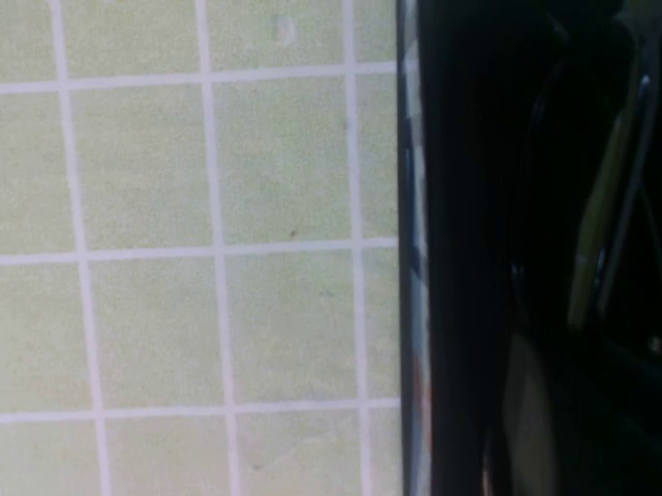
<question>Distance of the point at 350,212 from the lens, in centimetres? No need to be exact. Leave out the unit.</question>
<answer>18</answer>
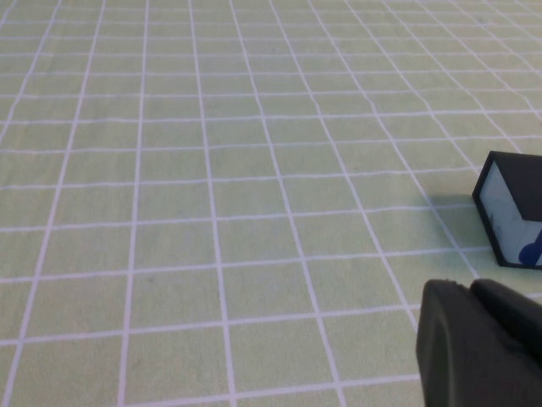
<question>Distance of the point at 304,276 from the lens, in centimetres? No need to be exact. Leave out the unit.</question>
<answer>29</answer>
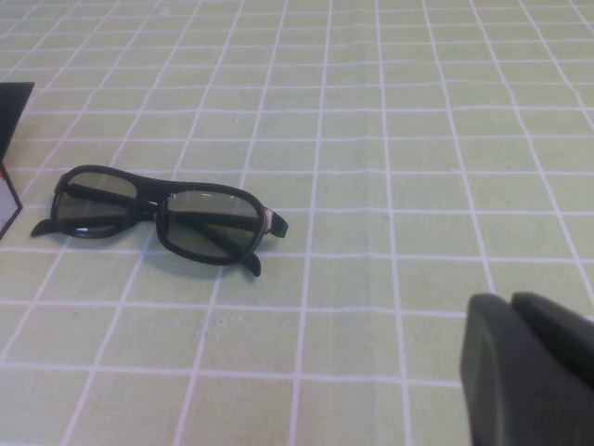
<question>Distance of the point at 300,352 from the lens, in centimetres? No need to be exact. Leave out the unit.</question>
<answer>27</answer>
